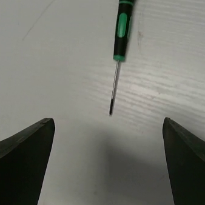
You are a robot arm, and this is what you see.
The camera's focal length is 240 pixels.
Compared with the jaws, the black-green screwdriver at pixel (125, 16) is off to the right.
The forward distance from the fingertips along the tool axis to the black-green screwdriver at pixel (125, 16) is 103 millimetres.
